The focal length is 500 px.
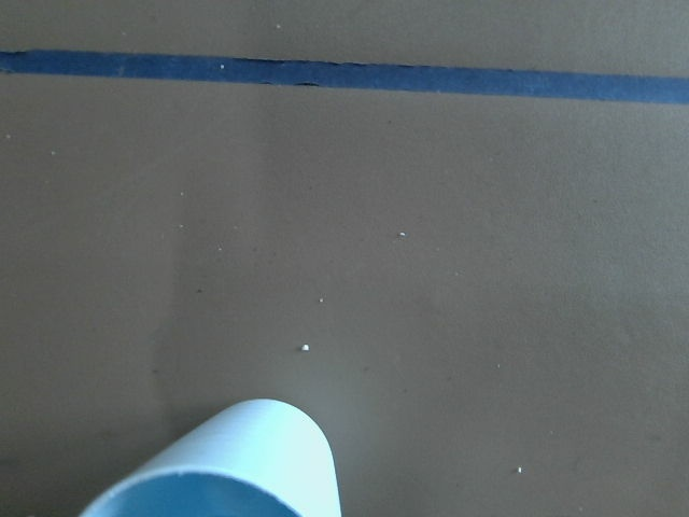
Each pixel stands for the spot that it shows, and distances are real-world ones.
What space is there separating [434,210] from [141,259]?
122 mm

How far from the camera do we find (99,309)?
20.7 centimetres

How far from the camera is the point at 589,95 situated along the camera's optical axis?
0.194m

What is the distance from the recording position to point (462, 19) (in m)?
0.195

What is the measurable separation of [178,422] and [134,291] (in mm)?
58

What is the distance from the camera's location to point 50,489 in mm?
212

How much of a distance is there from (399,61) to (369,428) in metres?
0.148

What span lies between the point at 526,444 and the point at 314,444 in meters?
0.088

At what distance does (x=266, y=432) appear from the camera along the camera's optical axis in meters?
0.161

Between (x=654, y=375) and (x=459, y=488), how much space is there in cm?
9.1

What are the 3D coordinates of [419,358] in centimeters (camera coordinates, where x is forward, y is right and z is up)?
(20.3, 3.0, -4.1)

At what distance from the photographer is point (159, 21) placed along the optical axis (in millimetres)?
200

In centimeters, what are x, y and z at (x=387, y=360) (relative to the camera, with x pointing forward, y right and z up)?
(20.4, 1.7, -4.2)

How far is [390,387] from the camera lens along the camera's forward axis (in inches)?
8.03

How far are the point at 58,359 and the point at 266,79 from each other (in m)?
0.145

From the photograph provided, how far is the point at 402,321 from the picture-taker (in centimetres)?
20.2

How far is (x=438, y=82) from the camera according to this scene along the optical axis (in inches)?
7.74

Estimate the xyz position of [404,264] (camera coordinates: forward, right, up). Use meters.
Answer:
(0.201, 0.024, -0.003)
